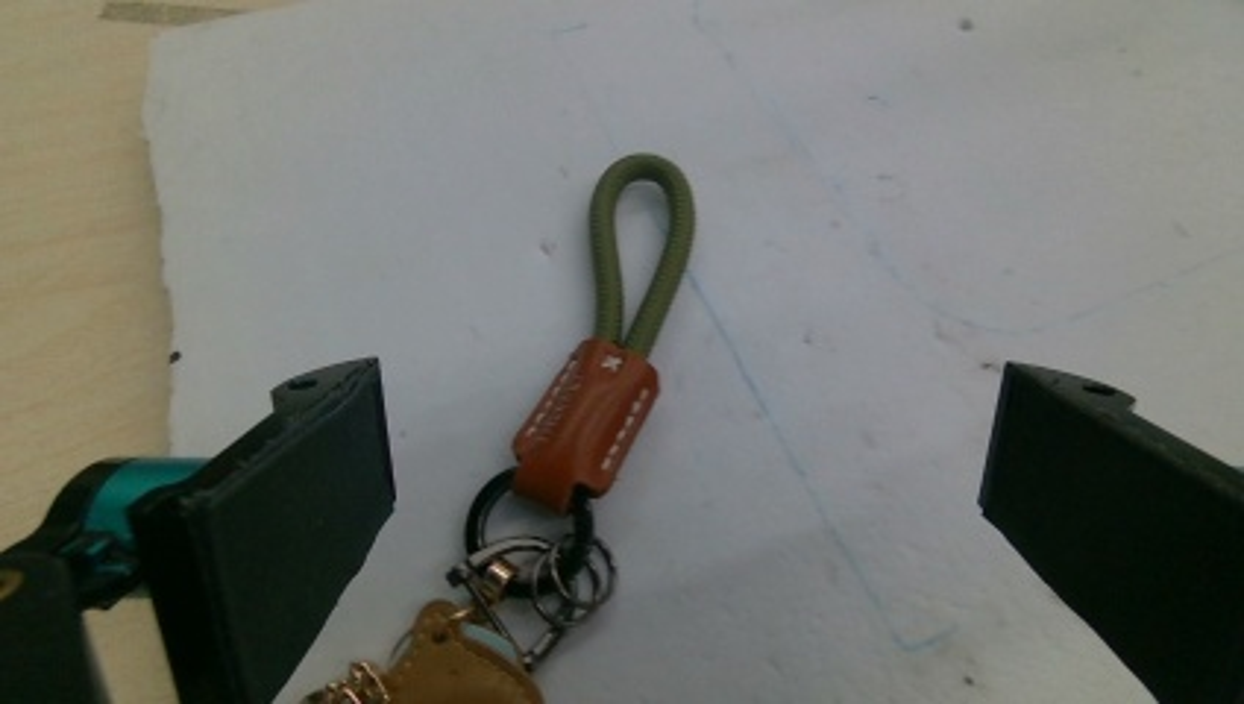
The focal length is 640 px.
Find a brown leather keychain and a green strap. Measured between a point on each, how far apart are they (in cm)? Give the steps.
Brown leather keychain: pixel (465, 664), depth ≈ 12.1 cm
Green strap: pixel (641, 168), depth ≈ 18.5 cm
Difference in the image plane ≈ 11.8 cm
Depth difference = 18.5 − 12.1 = 6.4 cm
Straight-line distance = √(difference in the image plane² + depth difference²) = √(11.8² + 6.4²) = 13.4 cm
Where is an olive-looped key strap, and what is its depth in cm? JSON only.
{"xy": [582, 429], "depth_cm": 13.8}
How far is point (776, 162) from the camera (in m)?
0.196
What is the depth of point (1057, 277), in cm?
17.9
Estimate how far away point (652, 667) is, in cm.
13.0
